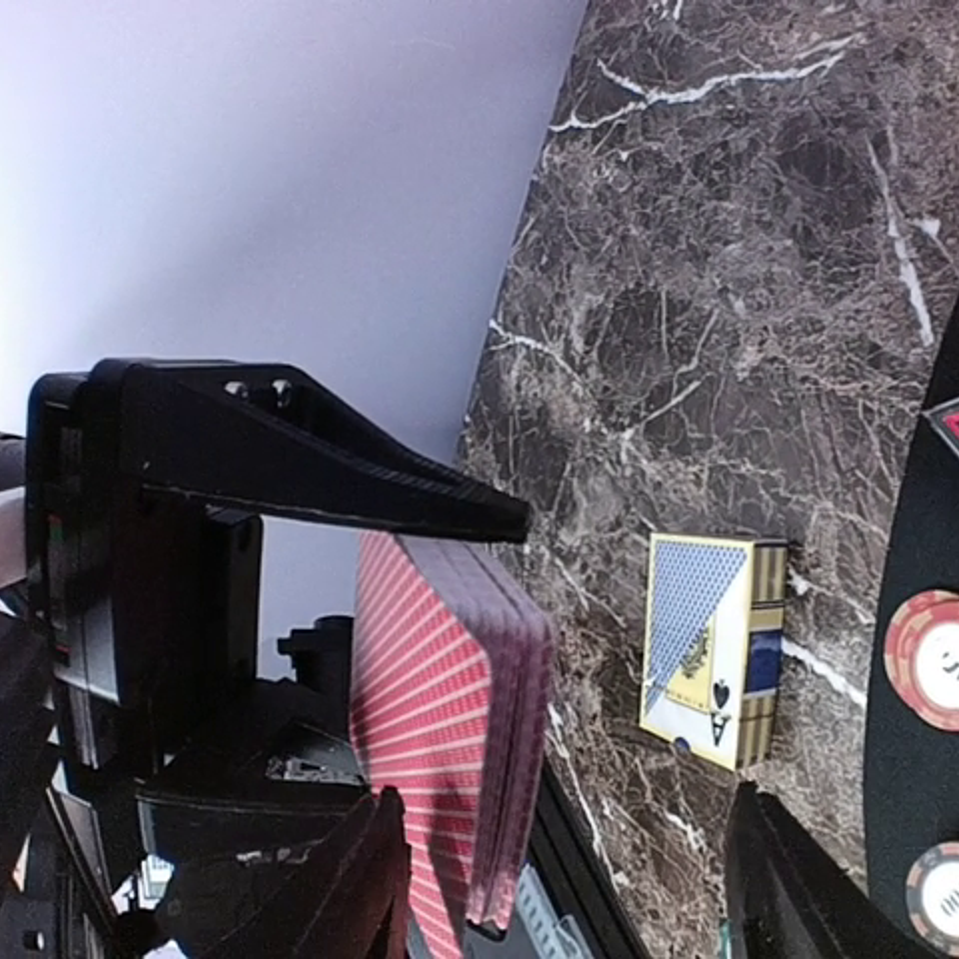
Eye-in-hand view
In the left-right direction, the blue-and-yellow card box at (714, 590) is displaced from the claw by 2.3 in to the right.
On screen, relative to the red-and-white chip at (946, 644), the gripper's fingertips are lower.
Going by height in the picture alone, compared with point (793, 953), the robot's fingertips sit higher.
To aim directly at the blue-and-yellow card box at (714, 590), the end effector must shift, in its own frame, down.
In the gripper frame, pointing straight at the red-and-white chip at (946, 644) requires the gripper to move down.
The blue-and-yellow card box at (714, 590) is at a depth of 10.3 in.
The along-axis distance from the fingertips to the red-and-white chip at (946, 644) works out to 3.2 in.
